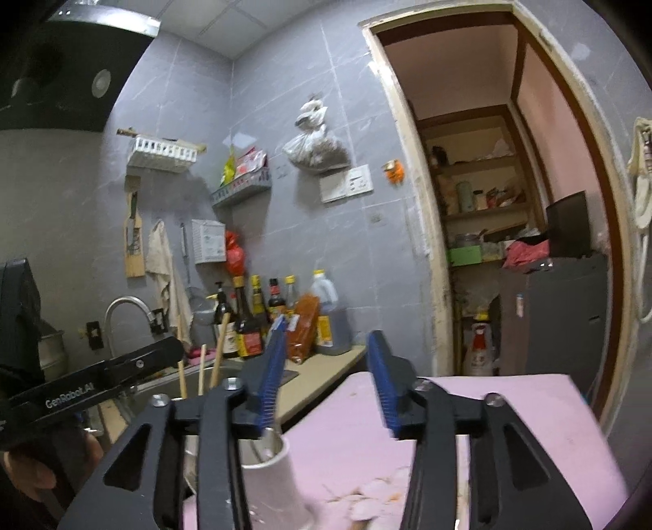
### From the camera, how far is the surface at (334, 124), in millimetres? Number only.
751

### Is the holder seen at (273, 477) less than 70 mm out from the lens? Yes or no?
no

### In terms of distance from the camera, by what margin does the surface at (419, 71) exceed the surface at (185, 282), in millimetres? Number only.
582

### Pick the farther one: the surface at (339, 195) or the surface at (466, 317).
surface at (466, 317)

